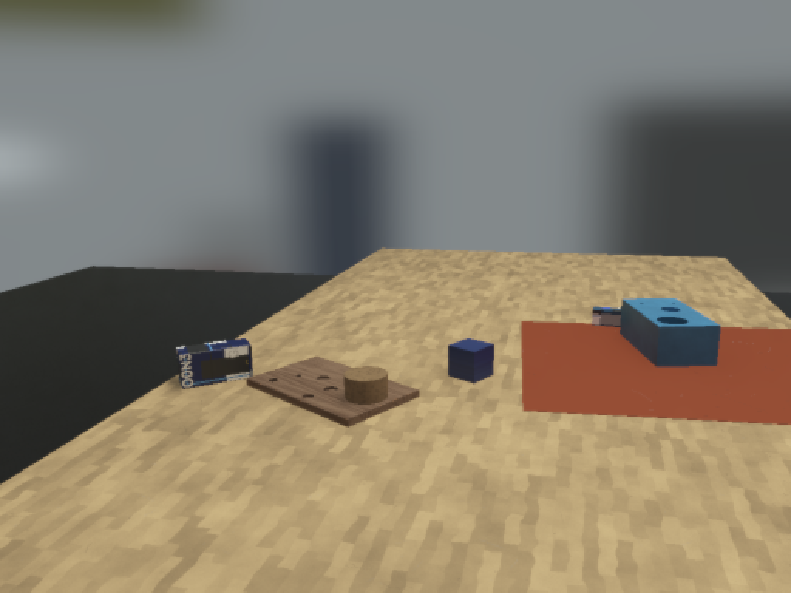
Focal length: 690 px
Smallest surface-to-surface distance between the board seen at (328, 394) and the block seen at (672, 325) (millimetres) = 293
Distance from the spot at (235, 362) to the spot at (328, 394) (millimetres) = 132
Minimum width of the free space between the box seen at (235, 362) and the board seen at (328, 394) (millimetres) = 15
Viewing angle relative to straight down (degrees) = 76
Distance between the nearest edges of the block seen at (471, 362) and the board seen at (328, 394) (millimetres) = 69
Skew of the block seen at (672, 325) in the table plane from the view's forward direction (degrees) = 0
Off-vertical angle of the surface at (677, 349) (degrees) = 0
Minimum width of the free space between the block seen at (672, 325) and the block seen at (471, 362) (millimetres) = 194
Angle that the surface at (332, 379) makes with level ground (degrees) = 2
